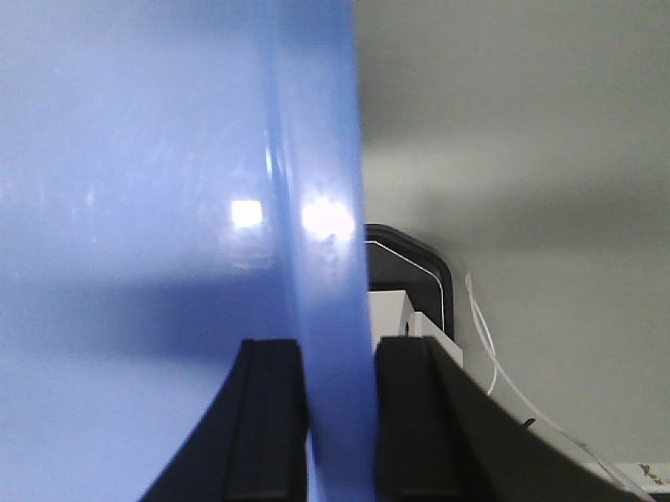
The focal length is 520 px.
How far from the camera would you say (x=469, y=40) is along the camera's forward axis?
0.974 metres

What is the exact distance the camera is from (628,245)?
94.7 centimetres

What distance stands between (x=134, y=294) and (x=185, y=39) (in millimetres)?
70

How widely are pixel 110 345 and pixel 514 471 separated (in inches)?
4.68

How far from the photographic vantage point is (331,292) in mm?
101

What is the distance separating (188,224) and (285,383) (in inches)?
2.48

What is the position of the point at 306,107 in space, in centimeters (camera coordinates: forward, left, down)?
(9.6, 0.5, -2.4)

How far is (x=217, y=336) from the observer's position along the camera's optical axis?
0.145 meters

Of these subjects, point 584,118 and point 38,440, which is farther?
point 584,118

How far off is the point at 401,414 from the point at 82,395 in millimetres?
109

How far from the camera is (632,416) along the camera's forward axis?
3.463ft

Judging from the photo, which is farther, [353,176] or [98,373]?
[98,373]

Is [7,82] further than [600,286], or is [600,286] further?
[600,286]

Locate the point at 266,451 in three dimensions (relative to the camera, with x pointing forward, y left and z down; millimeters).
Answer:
(77, 10, 32)

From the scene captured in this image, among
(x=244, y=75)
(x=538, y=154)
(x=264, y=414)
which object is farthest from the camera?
(x=538, y=154)

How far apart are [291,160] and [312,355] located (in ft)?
0.124

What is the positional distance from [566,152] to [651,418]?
0.623m

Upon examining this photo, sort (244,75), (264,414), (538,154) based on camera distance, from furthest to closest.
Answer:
(538,154), (244,75), (264,414)

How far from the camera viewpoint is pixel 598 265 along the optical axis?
917 mm

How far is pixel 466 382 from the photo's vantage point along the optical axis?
0.090 m

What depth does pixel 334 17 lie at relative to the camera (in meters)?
0.094

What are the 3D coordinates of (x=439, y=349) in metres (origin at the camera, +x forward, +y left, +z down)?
(0.103, -0.021, 0.023)

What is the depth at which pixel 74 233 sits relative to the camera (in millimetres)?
142
